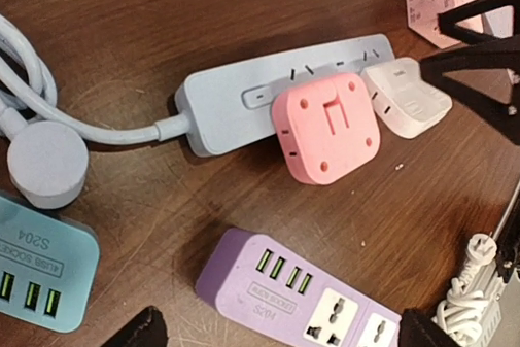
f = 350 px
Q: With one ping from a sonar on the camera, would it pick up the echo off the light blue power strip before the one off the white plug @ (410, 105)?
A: Yes.
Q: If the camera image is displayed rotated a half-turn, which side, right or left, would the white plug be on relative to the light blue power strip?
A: Left.
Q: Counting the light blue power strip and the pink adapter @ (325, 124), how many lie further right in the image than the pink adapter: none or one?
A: None.
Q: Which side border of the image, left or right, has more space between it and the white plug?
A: Left.
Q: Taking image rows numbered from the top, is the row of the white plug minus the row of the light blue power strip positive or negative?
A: Negative.
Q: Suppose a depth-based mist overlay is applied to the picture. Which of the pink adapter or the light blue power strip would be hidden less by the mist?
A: The light blue power strip.
